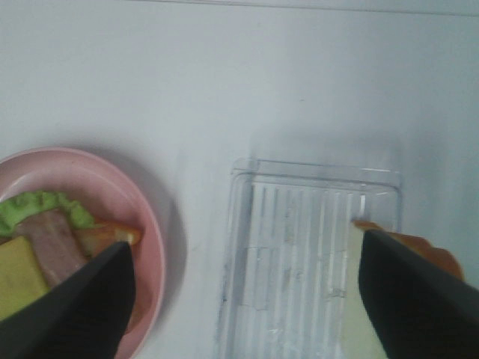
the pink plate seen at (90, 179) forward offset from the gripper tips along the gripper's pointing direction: 21.8 cm
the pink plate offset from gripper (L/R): left by 13.1 cm
